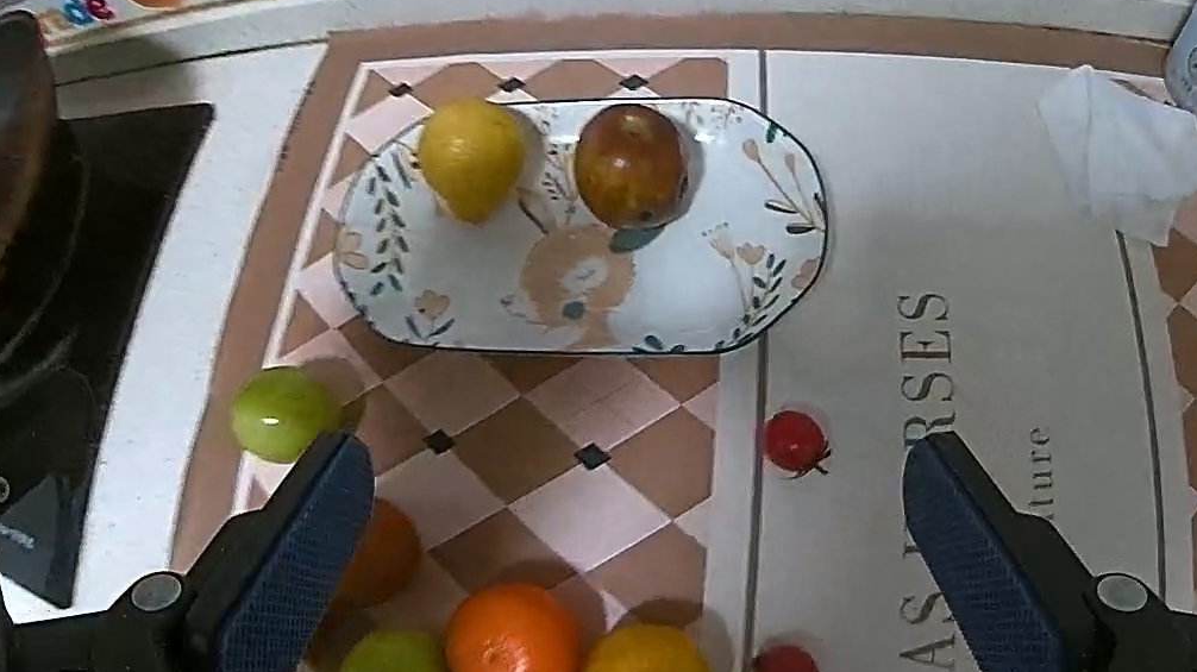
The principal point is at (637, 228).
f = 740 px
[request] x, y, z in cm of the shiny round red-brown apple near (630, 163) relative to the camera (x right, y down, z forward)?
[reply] (-0.3, -3.7, 36.3)
